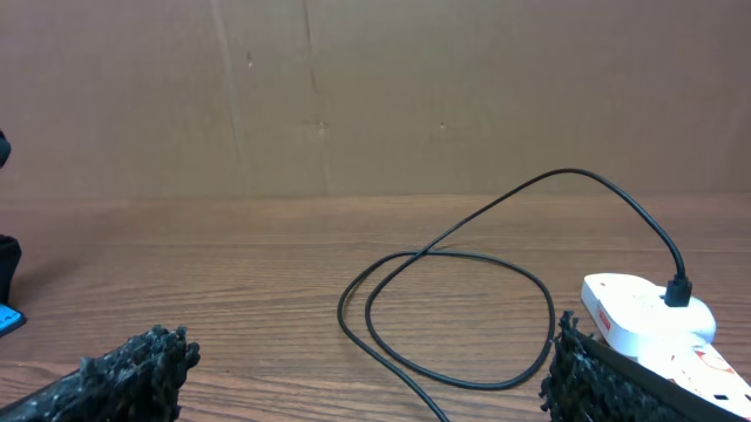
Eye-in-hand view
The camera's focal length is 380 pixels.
**The white adapter within 170 mm of the fingers' ends? Reply YES or NO.**
NO.

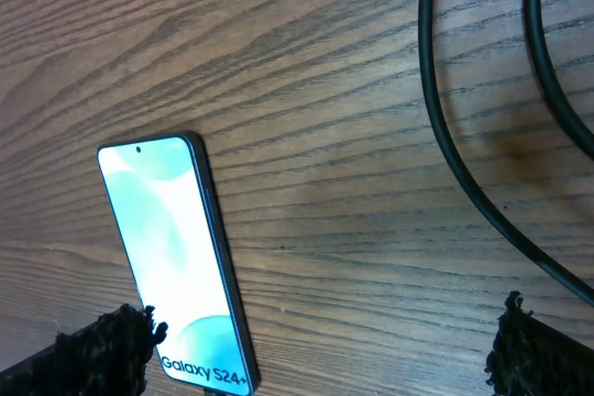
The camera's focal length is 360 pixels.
**The phone within 200 mm of the fingers' ends? Reply YES or NO.**
YES.

